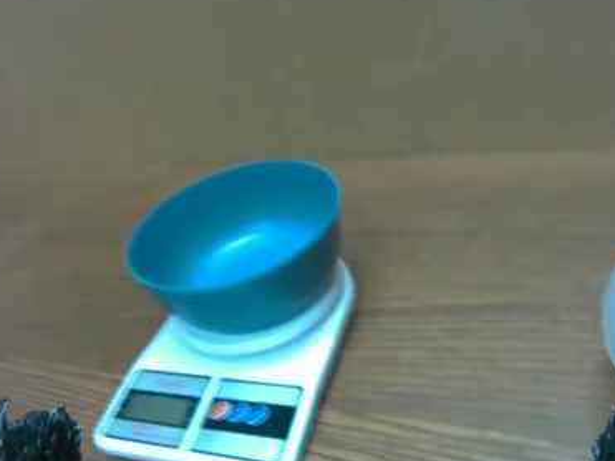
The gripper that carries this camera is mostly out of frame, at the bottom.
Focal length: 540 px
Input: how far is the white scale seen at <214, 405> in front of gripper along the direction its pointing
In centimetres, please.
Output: Approximately 22.1 centimetres.
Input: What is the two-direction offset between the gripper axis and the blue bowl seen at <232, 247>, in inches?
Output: The in-plane displacement from the gripper axis to the blue bowl seen at <232, 247> amounts to 3.9 inches to the left and 5.2 inches down.
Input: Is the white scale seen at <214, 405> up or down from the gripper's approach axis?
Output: To aim directly at the white scale seen at <214, 405>, the end effector must shift, in its own frame, down.
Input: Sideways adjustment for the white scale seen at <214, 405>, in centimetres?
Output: From here, 8.8 centimetres to the left.
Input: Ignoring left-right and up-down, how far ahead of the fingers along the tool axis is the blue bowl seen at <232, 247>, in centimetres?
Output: The blue bowl seen at <232, 247> is 36.4 centimetres ahead.
